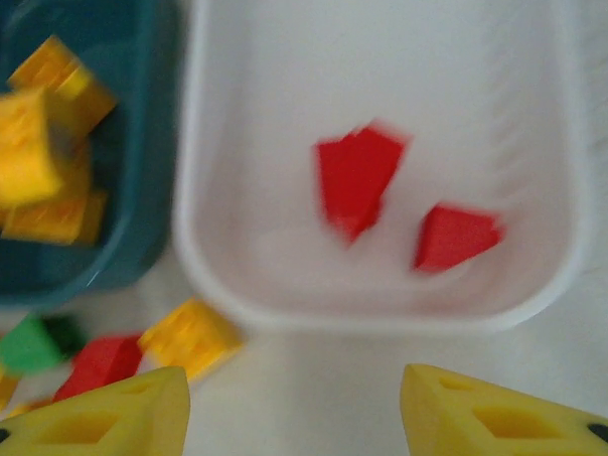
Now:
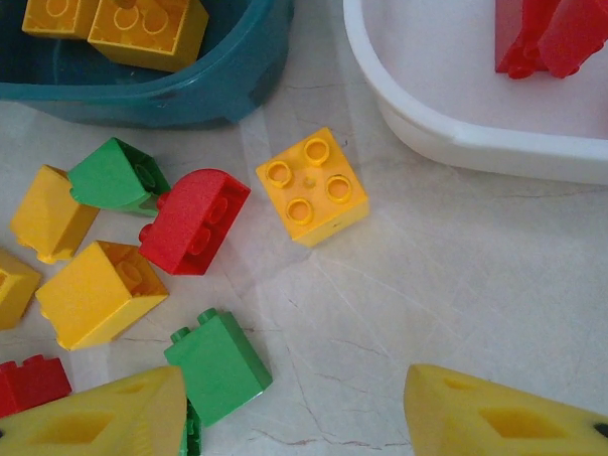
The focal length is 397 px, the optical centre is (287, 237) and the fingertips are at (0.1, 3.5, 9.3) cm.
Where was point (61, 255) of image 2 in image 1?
out of view
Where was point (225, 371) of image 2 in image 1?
out of view
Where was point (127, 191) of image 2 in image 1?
[43, 360]
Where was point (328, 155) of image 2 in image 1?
[190, 324]
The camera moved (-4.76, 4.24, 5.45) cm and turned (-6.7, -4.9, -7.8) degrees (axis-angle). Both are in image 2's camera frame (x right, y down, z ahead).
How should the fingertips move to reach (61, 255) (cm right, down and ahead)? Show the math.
In image 1: out of view, so can't triangulate
Depth by eye ≈ 20.0 cm
Right of the camera = (x − centre x) × depth ÷ focal length = (61 − 287) × 20.0 ÷ 397 = -11.4 cm
Down from the camera = (y − centre y) × depth ÷ focal length = (255 − 237) × 20.0 ÷ 397 = 0.9 cm
Offset = (right, down, depth) − fingertips = (-11.4, 0.9, 20.0) − (0.1, 3.5, 9.3) = (-11.5, -2.6, 10.7) cm
If I closed now, would that point be between the fingertips? no
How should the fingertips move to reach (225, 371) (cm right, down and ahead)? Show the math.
In image 1: out of view, so can't triangulate
Depth by eye ≈ 16.8 cm
Right of the camera = (x − centre x) × depth ÷ focal length = (225 − 287) × 16.8 ÷ 397 = -2.6 cm
Down from the camera = (y − centre y) × depth ÷ focal length = (371 − 237) × 16.8 ÷ 397 = 5.7 cm
Offset = (right, down, depth) − fingertips = (-2.6, 5.7, 16.8) − (0.1, 3.5, 9.3) = (-2.7, 2.2, 7.5) cm
If I closed now, would that point be between the fingertips? no
